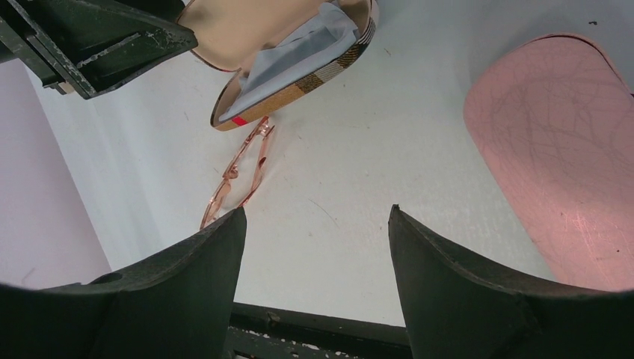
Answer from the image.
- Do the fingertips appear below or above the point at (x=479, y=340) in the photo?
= above
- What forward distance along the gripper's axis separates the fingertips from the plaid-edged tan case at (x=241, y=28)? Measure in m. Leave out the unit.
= 0.163
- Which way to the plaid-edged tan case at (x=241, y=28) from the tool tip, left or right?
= left
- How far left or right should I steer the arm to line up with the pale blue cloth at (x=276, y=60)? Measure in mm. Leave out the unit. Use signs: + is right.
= -31
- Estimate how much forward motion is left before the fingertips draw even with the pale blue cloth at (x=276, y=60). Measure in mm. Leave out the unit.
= 143
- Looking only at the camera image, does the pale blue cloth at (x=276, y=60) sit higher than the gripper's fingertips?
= yes
